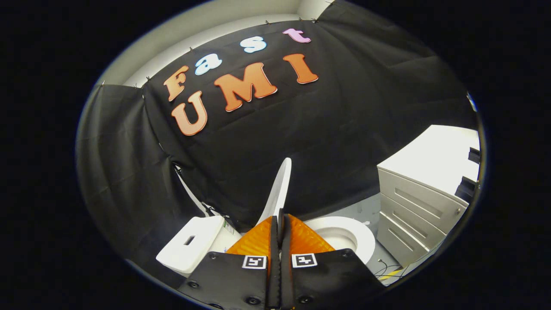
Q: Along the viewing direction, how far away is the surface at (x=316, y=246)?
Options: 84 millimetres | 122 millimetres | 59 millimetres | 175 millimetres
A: 84 millimetres
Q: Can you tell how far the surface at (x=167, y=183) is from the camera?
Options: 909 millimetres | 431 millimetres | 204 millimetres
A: 909 millimetres
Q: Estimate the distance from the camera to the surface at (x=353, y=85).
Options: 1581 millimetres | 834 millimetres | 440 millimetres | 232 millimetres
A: 834 millimetres
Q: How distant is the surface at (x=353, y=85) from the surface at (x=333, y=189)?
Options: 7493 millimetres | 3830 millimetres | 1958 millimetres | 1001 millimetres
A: 1001 millimetres
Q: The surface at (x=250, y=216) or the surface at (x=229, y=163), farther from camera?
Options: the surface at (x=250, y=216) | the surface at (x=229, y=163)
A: the surface at (x=250, y=216)
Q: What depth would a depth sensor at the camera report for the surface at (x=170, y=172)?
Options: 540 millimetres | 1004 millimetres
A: 1004 millimetres
